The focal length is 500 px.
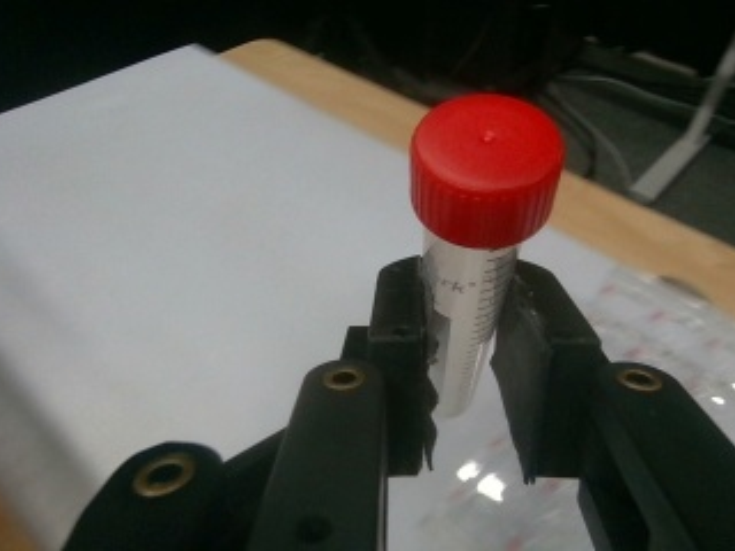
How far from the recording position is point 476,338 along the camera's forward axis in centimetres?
8.9

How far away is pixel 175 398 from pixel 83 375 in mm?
57

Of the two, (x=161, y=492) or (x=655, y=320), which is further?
(x=655, y=320)

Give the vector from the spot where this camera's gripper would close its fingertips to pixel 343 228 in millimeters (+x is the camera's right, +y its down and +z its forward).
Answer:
(-36, -40, 254)

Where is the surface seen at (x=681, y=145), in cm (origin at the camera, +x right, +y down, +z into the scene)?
(95.2, -39.5, 142.9)

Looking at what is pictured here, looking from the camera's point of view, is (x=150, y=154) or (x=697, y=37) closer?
(x=150, y=154)

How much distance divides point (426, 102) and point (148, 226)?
1.296 meters

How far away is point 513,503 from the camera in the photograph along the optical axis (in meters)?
0.227

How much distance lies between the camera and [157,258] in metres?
0.352

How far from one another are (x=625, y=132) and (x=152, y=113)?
1.509 m

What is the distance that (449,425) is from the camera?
258mm

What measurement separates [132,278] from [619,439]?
336mm

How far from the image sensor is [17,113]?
0.484 metres

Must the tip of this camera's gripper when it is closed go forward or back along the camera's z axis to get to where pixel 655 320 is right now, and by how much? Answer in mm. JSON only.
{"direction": "forward", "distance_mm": 104}

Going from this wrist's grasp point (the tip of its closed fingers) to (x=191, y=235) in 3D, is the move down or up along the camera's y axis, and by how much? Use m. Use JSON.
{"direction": "up", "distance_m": 0.035}

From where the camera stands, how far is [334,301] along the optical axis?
1.047 feet

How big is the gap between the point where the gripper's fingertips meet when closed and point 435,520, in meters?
0.159

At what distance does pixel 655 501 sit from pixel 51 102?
22.96 inches

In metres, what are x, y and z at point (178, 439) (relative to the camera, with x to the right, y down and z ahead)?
(-0.096, 0.084, 0.263)

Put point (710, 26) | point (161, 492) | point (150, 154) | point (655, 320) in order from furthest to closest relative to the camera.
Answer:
point (710, 26), point (150, 154), point (655, 320), point (161, 492)

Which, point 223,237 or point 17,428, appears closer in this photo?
point 17,428

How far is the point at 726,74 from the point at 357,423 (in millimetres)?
1655

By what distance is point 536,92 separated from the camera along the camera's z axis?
1634 millimetres

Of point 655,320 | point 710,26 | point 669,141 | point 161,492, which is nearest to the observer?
point 161,492

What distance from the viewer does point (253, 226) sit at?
1.212 ft

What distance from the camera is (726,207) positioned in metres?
1.276

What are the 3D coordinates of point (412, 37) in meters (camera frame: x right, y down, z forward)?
(0.135, -0.706, 1.471)
